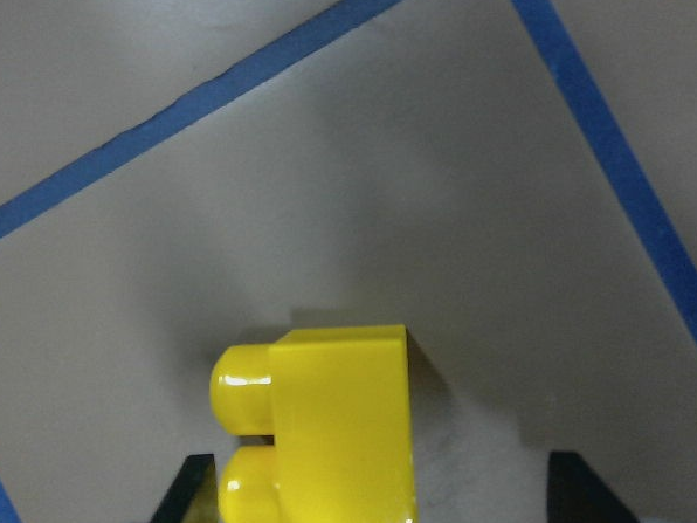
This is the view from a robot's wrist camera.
Q1. What's the distance from my viewpoint to the point at x=163, y=504? No need to be exact.
A1. Depth: 119mm.

Q2. Depth reading at the point at x=528, y=221? No need to be exact.
A2. Somewhere near 169mm.

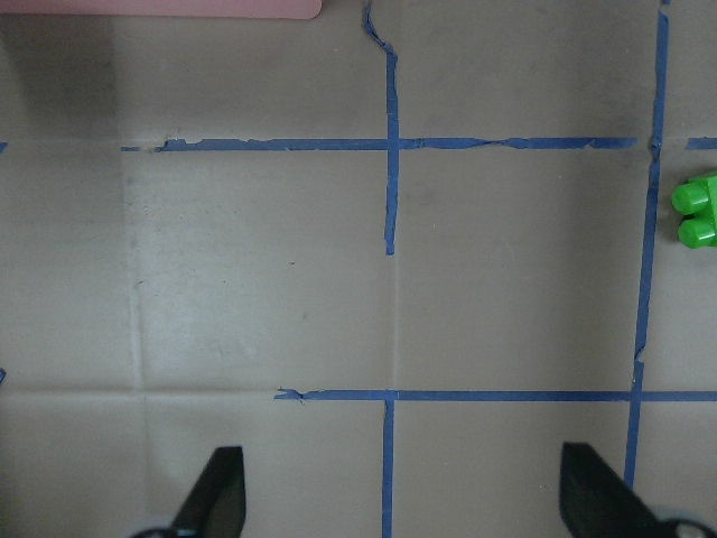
Q3. What's the distance from my viewpoint to the point at x=363, y=296? No need to be exact.
A3. Depth: 496mm.

Q4. Depth reading at the point at x=662, y=17? No need to be exact.
A4. Somewhere near 455mm.

